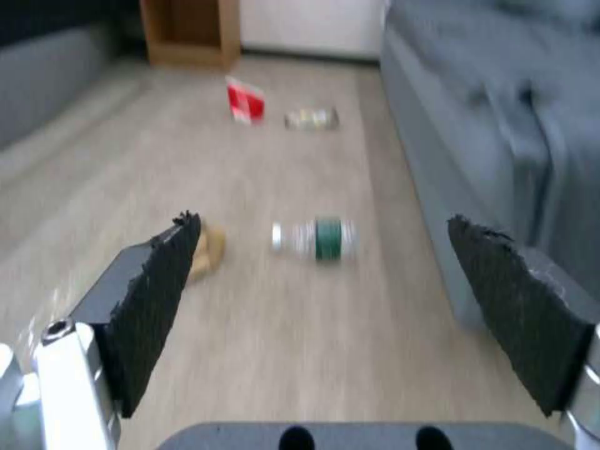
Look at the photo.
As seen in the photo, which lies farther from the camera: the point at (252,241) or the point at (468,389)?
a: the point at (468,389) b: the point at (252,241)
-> b: the point at (252,241)
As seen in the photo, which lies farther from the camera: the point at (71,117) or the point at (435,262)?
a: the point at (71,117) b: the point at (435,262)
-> a: the point at (71,117)
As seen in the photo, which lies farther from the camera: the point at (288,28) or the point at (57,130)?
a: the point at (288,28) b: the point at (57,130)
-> a: the point at (288,28)
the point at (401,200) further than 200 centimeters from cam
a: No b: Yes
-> a: No
